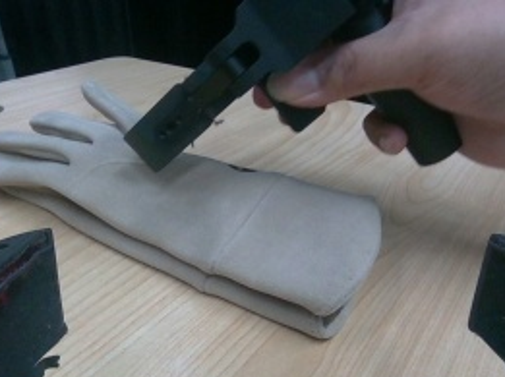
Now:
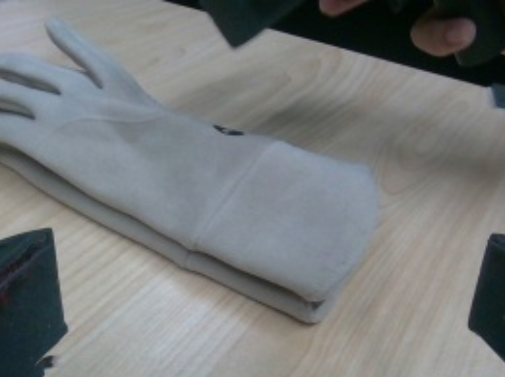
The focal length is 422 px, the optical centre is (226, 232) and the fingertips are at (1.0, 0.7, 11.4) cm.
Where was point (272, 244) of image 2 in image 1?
[283, 264]
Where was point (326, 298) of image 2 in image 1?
[335, 314]
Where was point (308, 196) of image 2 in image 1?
[315, 222]
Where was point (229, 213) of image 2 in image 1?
[243, 239]
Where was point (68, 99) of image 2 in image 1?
[99, 146]
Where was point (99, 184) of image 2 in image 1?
[125, 218]
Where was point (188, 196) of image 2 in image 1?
[205, 225]
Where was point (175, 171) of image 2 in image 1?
[193, 203]
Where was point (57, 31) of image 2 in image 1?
[90, 91]
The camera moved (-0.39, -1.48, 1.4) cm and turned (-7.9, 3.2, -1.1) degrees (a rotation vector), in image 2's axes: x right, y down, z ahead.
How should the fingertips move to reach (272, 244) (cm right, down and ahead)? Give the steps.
Same point in image 1: (283, 264)
Lens distortion: small
Corrected for the turn = (283, 264) rotated by (7.9, -3.2, 1.1) degrees = (259, 207)
Shift in y = 207 − 244 = -37 px
Pixels from centre = 207 − 232 = -25 px
Depth = (focal length × move down − pixels from centre × move ahead) ÷ shift = (422 × (-1.48) − (-25) × 1.4) ÷ (-37) = (-624.56 − (-35)) ÷ (-37) = -589.56 ÷ (-37) = 15.9 cm
Right of the camera = (x − centre x) × depth ÷ focal length = (272 − 226) × 15.9 ÷ 422 = 1.7 cm
Down from the camera = (y − centre y) × depth ÷ focal length = (244 − 232) × 15.9 ÷ 422 = 0.5 cm
From the fingertips = (right, down, depth) − fingertips = (1.7, 0.5, 15.9) − (1.0, 0.7, 11.4) = (0.7, -0.2, 4.5) cm
Is that point where the fingertips would close? no
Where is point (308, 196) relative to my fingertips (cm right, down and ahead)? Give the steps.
Same point in image 1: (315, 222)
Lens distortion: small
Corrected for the turn = (315, 222) rotated by (7.9, -3.2, 1.1) degrees = (292, 165)
Shift in y = 165 − 196 = -31 px
Pixels from centre = 165 − 232 = -67 px
Depth = (focal length × move down − pixels from centre × move ahead) ÷ shift = (422 × (-1.48) − (-67) × 1.4) ÷ (-31) = (-624.56 − (-93.8)) ÷ (-31) = -530.76 ÷ (-31) = 17.1 cm
Right of the camera = (x − centre x) × depth ÷ focal length = (308 − 226) × 17.1 ÷ 422 = 3.3 cm
Down from the camera = (y − centre y) × depth ÷ focal length = (196 − 232) × 17.1 ÷ 422 = -1.5 cm
From the fingertips = (right, down, depth) − fingertips = (3.3, -1.5, 17.1) − (1.0, 0.7, 11.4) = (2.3, -2.2, 5.7) cm
Is that point where the fingertips would close? no
